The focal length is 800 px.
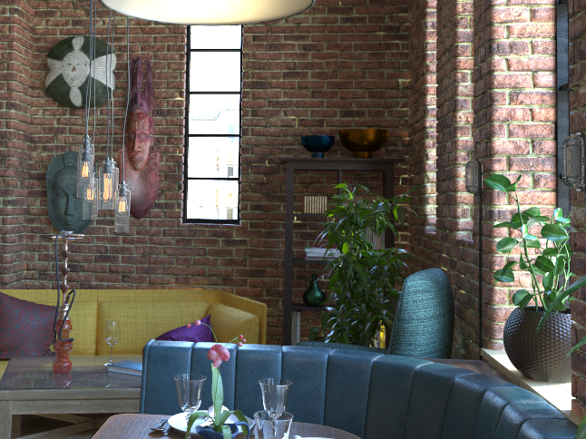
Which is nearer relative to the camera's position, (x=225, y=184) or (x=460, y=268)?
(x=460, y=268)

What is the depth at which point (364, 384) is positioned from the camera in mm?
2972

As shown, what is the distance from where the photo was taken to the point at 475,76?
350cm

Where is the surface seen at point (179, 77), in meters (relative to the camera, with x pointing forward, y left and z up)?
(5.58, 0.81, 1.01)

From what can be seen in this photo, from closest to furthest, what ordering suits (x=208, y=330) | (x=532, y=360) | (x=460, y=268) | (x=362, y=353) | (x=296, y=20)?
(x=532, y=360)
(x=362, y=353)
(x=460, y=268)
(x=208, y=330)
(x=296, y=20)

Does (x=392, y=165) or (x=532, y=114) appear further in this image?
(x=392, y=165)

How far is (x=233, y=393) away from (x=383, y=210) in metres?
1.63

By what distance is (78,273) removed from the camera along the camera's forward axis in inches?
221

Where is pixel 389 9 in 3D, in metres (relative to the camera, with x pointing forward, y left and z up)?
(5.56, -0.66, 1.45)

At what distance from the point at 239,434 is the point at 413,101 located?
332 cm

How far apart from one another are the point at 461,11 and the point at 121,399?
8.10 ft

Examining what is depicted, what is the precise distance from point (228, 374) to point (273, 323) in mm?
2575

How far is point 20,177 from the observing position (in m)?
5.40

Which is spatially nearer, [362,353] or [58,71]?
[362,353]

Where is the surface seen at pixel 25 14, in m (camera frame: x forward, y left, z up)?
(5.38, 1.88, 1.44)

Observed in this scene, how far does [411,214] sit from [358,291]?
1308 millimetres

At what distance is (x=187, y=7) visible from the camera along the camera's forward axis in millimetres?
2150

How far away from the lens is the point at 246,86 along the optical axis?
557cm

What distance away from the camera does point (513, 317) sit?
2766mm

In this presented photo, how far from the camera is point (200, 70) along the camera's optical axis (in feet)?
18.7

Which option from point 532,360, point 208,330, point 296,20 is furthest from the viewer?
point 296,20

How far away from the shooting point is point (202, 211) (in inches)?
225

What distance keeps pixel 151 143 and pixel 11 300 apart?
1.46m
